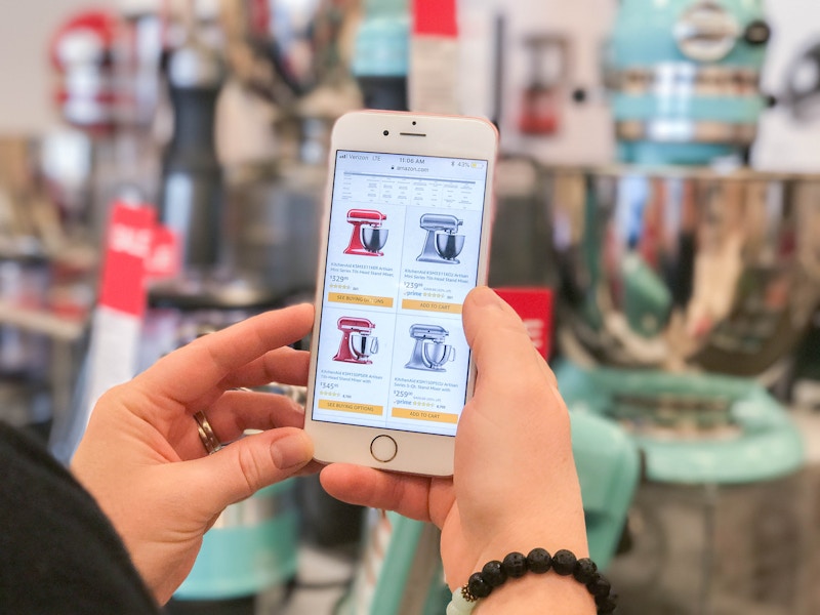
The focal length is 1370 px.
Question: Please verify whether the lens is less than 1.1 m from the smartphone.
Answer: Yes.

Question: Depth reading at the surface at <3, 450> (m)? Number only.
Answer: 0.407

Question: What's the depth to the surface at <475, 516> (m)? Number only.
Answer: 0.480

